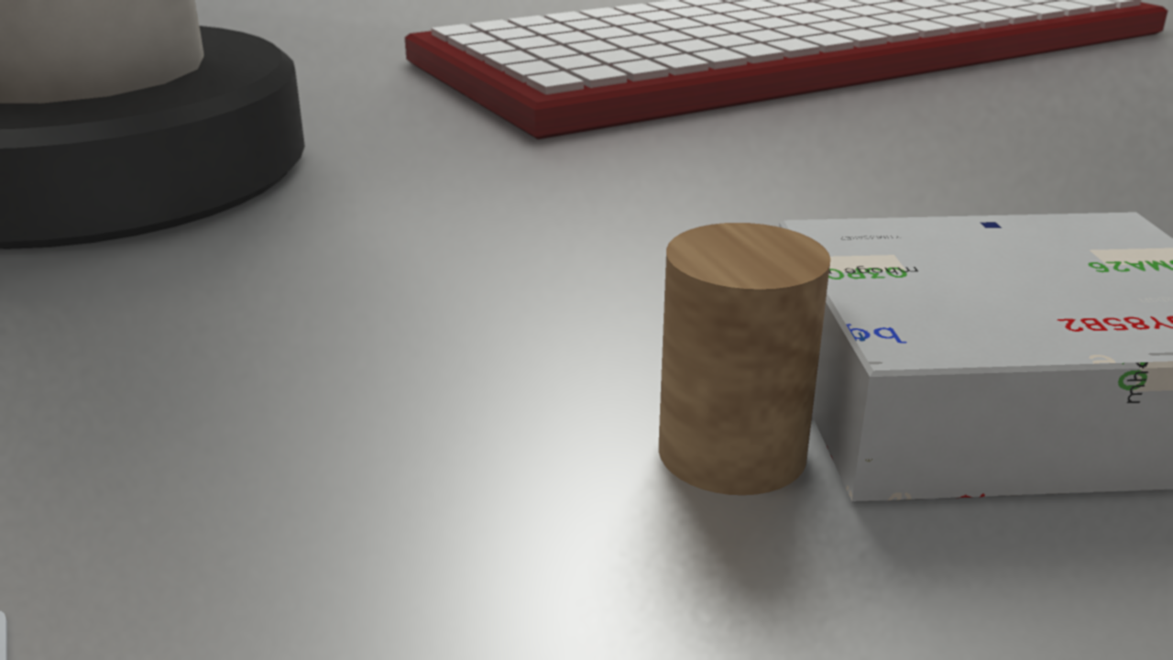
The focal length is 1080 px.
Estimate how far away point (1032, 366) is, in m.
0.19
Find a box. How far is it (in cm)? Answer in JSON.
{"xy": [996, 355], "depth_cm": 19.7}
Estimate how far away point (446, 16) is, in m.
0.58
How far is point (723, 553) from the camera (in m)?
0.19
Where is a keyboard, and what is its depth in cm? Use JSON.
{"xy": [741, 51], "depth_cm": 44.7}
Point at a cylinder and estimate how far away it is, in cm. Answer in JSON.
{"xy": [740, 355], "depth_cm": 19.3}
